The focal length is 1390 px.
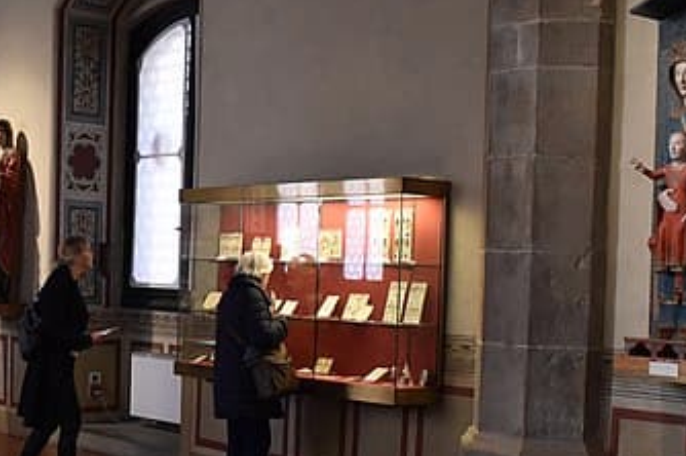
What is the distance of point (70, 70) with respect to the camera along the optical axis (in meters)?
12.3

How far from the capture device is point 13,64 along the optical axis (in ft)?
41.9

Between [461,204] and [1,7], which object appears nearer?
[461,204]

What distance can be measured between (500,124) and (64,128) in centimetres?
568

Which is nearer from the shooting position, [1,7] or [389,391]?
[389,391]

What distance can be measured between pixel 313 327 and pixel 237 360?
2.73 feet

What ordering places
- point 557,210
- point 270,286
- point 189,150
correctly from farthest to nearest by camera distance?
point 189,150, point 270,286, point 557,210

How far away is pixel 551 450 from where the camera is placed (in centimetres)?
752

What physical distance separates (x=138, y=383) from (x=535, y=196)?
215 inches

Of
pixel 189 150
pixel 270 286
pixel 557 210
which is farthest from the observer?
pixel 189 150

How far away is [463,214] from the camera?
27.6ft

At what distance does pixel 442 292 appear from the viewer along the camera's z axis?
853cm

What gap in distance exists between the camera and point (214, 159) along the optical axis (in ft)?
33.8

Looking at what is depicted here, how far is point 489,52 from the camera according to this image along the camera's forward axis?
308 inches

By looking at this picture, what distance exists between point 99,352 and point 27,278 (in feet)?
3.19

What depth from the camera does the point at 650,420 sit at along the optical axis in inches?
293

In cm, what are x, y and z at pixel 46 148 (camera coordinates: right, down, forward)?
(-267, -72, 1235)

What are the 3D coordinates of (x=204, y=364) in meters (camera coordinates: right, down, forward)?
(-0.98, 0.97, 9.76)

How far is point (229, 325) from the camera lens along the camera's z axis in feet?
27.8

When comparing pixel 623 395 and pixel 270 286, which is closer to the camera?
pixel 623 395

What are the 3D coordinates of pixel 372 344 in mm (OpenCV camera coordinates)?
(186, 737, 8841)

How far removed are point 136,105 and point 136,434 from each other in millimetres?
3100

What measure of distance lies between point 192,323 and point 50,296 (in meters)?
1.39
